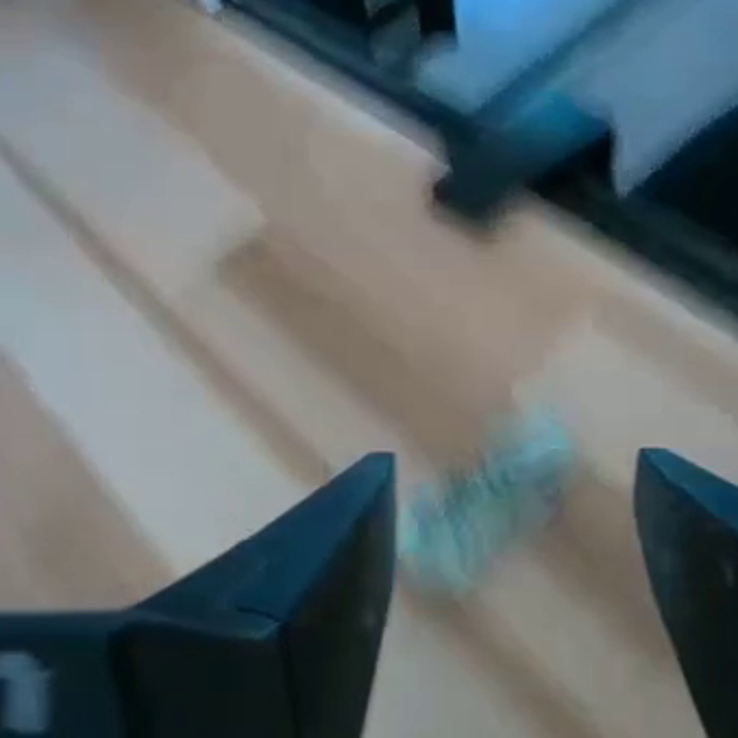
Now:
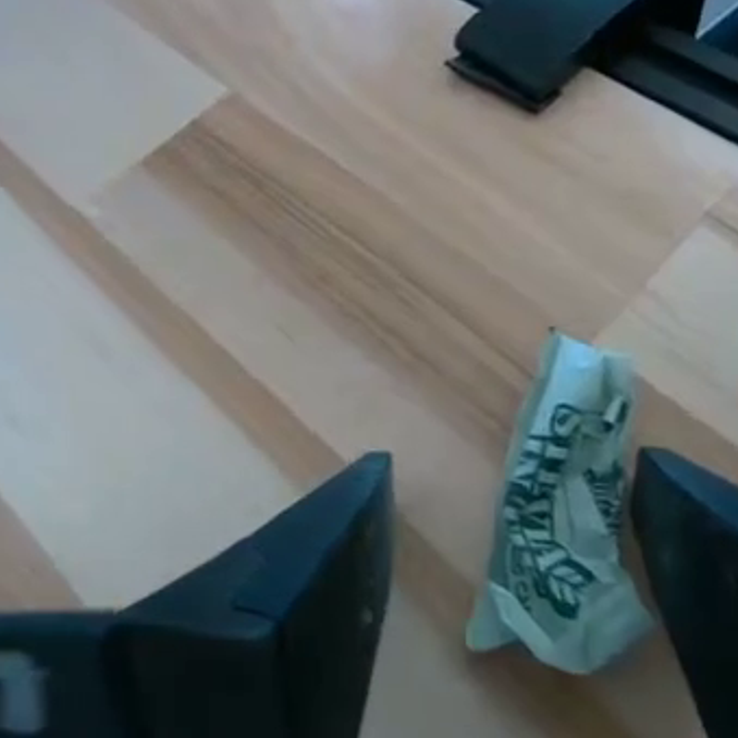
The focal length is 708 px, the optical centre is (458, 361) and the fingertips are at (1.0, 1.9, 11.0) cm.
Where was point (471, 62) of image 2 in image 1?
[442, 203]
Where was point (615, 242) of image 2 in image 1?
[528, 329]
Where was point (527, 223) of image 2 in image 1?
[471, 314]
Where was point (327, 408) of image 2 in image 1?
[334, 442]
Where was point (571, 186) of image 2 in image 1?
[503, 290]
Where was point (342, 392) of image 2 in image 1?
[344, 431]
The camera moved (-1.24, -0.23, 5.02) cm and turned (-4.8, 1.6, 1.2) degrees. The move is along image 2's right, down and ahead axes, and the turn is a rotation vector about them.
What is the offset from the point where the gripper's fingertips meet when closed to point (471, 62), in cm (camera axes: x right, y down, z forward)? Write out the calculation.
Same point in image 1: (442, 203)
Lens distortion: small
Without the rotation = (442, 203) rotated by (4.8, -1.6, -1.2) degrees = (418, 140)
Disparity in y = 140 − 62 = 78 px
Pixels from centre = 140 − 361 = -221 px
Depth = (focal length × move down − pixels from centre × move ahead) / disparity = (708 × (-0.23) − (-221) × 5.02) / 78 = (-162.84 − (-1109.42)) / 78 = 946.58 / 78 = 12.1 cm
Right of the camera = (x − centre x) × depth / focal length = (471 − 458) × 12.1 / 708 = 0.2 cm
Down from the camera = (y − centre y) × depth / focal length = (62 − 361) × 12.1 / 708 = -5.1 cm
From the fingertips = (right, down, depth) − fingertips = (0.2, -5.1, 12.1) − (1.0, 1.9, 11.0) = (-0.8, -7.0, 1.1) cm
Between the fingers? no
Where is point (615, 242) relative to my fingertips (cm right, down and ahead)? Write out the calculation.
Same point in image 1: (528, 329)
Lens distortion: small
Without the rotation = (528, 329) rotated by (4.8, -1.6, -1.2) degrees = (507, 268)
Disparity in x = 507 − 615 = -108 px
Pixels from centre = 507 − 458 = 49 px
Depth = (focal length × move right − pixels from centre × move ahead) / disparity = (708 × (-1.24) − 49 × 5.02) / (-108) = (-877.92 − 245.98) / (-108) = -1123.9 / (-108) = 10.4 cm
Right of the camera = (x − centre x) × depth / focal length = (615 − 458) × 10.4 / 708 = 2.3 cm
Down from the camera = (y − centre y) × depth / focal length = (242 − 361) × 10.4 / 708 = -1.7 cm
From the fingertips = (right, down, depth) − fingertips = (2.3, -1.7, 10.4) − (1.0, 1.9, 11.0) = (1.3, -3.6, -0.6) cm
Between the fingers? no
